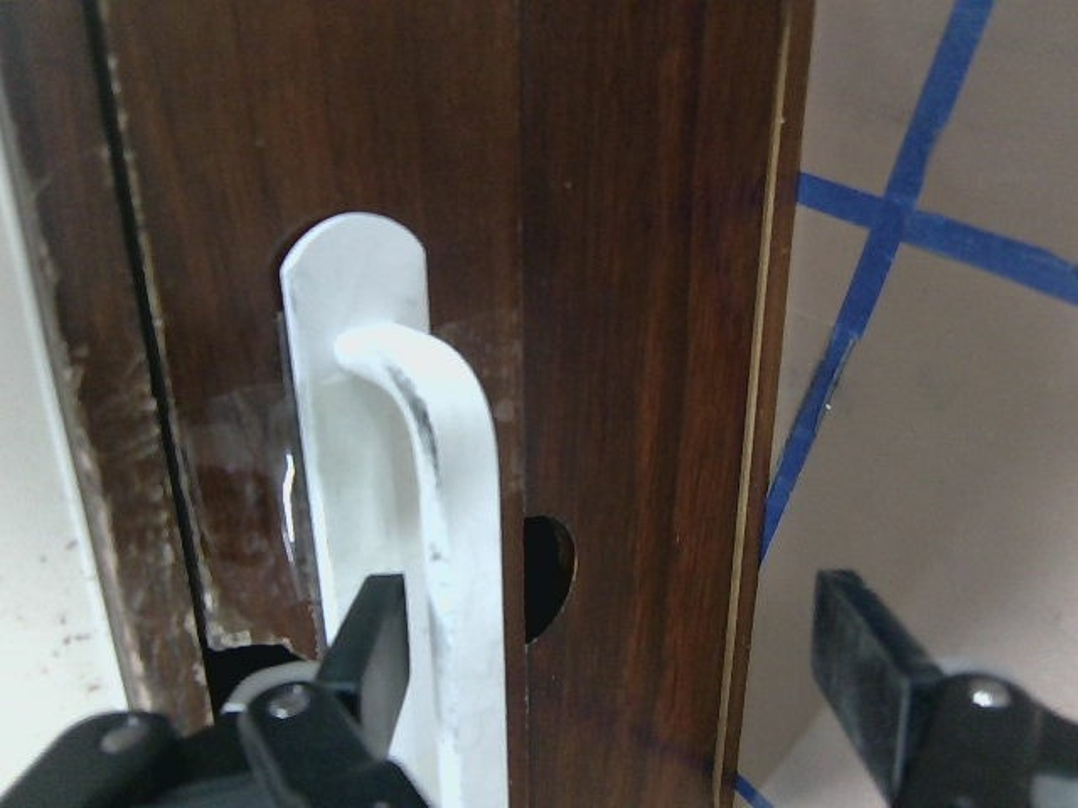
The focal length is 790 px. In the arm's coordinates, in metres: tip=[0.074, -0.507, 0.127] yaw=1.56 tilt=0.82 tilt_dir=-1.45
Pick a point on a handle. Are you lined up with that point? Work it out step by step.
Handle: pixel (421, 507)
Spot straight below the gripper: (901, 438)
Gap right in the picture ≈ -0.009 m
Gap up in the picture ≈ 0.028 m, after correcting for the viewing angle (in raw pixels, the point is below the landing spot)
Picture right, in the arm's axes = (cos(yaw), sin(yaw)) = (cos(1.56), sin(1.56)) = (0.011, 1.000)
Picture up, in the arm's axes = (-sin(yaw), cos(yaw)) = (-1.000, 0.011)
Move = gap right × picture right + gap up × picture up = -0.009 × (0.011, 1.000) + 0.028 × (-1.000, 0.011) = (-0.028, -0.009) m
New position = tip + move = (0.074, -0.507) + (-0.028, -0.009) = (0.046, -0.516) m
Distance to move = √((-0.028)² + (-0.009)²) = 0.029 m
Lined up (within 0.02 m)? 0.029 ≥ 0.02, so no
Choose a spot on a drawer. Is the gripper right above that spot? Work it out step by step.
Drawer: pixel (642, 339)
Spot straight below the gripper: (901, 438)
Gap right in the picture ≈ -0.042 m
Gap up in the picture ≈ 0.037 m
Picture right, in the arm's axes = (cos(yaw), sin(yaw)) = (cos(1.56), sin(1.56)) = (0.011, 1.000)
Picture up, in the arm's axes = (-sin(yaw), cos(yaw)) = (-1.000, 0.011)
Move = gap right × picture right + gap up × picture up = -0.042 × (0.011, 1.000) + 0.037 × (-1.000, 0.011) = (-0.037, -0.042) m
New position = tip + move = (0.074, -0.507) + (-0.037, -0.042) = (0.037, -0.549) m
Distance to move = √((-0.037)² + (-0.042)²) = 0.056 m
Lined up (within 0.02 m)? 0.056 ≥ 0.02, so no
